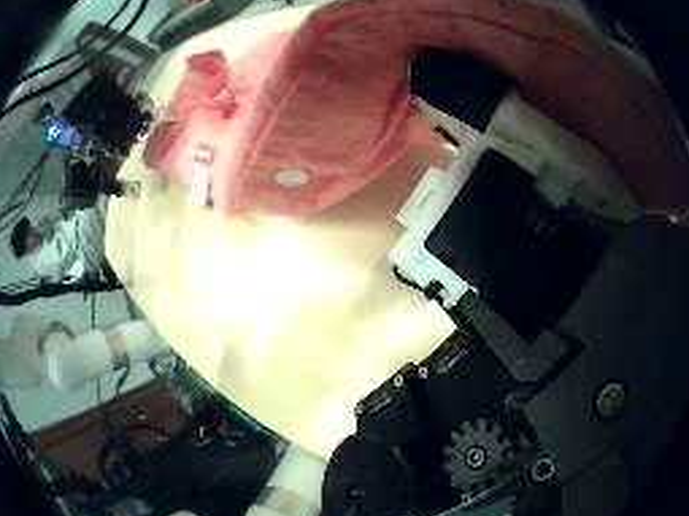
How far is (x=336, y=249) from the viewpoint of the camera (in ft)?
0.764

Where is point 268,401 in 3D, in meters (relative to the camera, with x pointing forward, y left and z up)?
(0.260, 0.116, -0.222)

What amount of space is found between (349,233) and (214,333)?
0.877 feet

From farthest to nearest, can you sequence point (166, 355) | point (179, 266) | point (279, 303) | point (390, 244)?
point (166, 355), point (179, 266), point (279, 303), point (390, 244)

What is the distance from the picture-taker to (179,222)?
296mm

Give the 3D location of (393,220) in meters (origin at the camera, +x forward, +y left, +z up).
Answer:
(0.218, -0.053, 0.041)

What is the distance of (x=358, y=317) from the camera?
8.98 inches

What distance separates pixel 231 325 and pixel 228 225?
150 millimetres

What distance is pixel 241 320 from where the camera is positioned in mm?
266

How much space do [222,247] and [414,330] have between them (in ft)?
0.924

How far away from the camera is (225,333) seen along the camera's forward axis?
0.901ft

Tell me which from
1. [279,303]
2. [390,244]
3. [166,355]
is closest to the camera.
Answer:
[390,244]

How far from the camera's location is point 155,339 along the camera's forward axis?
0.333 m

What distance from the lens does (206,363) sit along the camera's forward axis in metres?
0.289

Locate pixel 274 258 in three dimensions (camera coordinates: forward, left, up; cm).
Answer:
(25.1, 9.0, 0.0)

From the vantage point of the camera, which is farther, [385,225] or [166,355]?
[166,355]

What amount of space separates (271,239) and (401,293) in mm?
171

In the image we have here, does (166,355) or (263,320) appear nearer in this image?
(263,320)

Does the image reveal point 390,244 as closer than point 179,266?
Yes

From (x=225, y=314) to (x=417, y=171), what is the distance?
32.4 centimetres

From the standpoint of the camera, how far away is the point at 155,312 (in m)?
0.324

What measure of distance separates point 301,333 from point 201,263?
0.655ft

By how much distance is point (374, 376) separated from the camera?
0.224 meters
